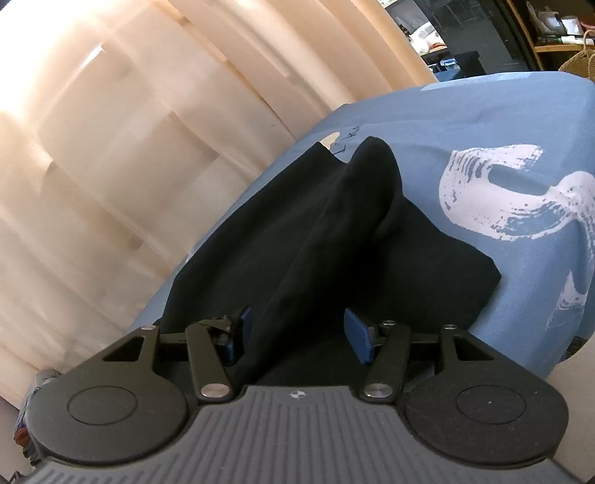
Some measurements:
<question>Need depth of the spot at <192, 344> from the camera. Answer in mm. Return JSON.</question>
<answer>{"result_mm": 80}</answer>
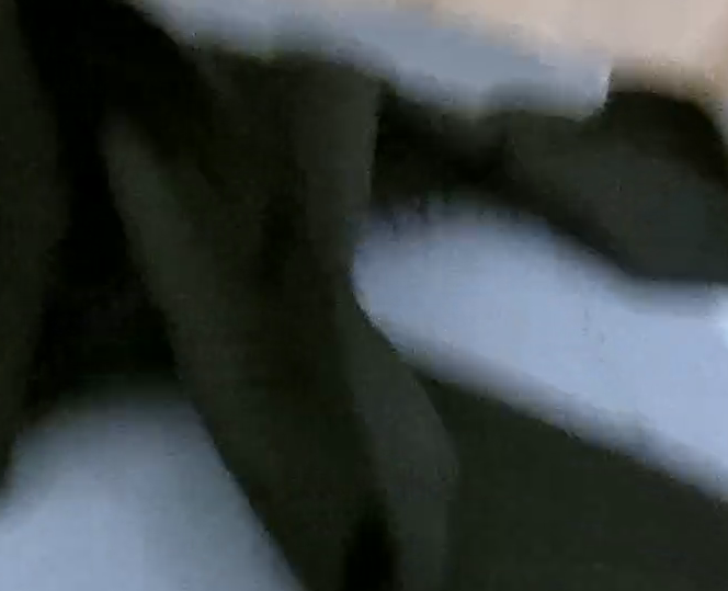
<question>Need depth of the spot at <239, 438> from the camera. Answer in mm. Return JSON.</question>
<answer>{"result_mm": 195}</answer>
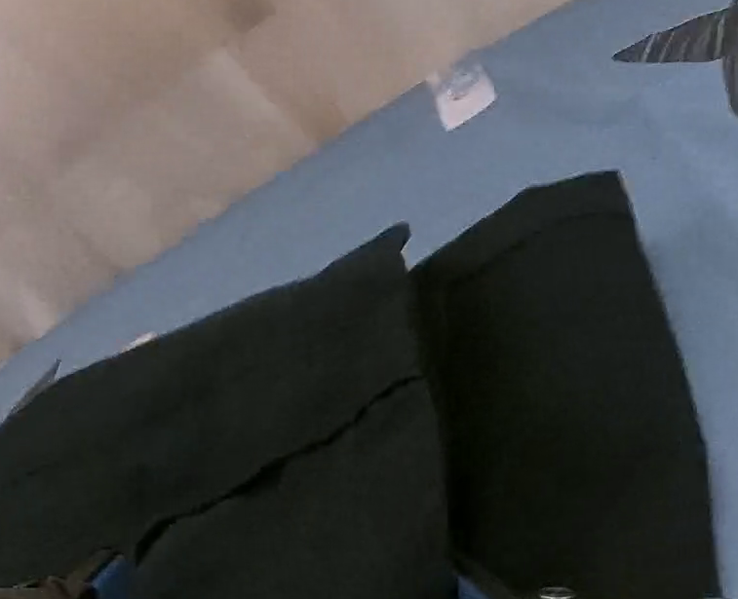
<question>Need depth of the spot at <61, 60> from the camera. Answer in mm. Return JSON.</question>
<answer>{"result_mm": 573}</answer>
